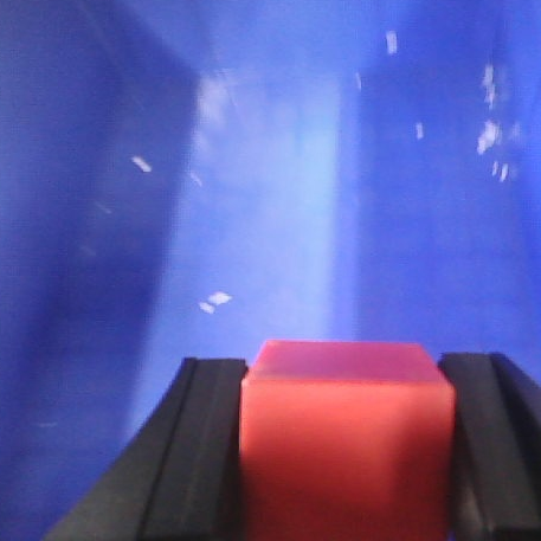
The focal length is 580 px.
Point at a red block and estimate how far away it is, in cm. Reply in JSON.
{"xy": [346, 423], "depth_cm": 9.0}
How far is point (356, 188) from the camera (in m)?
0.431
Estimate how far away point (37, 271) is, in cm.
38.2
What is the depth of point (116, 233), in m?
0.430
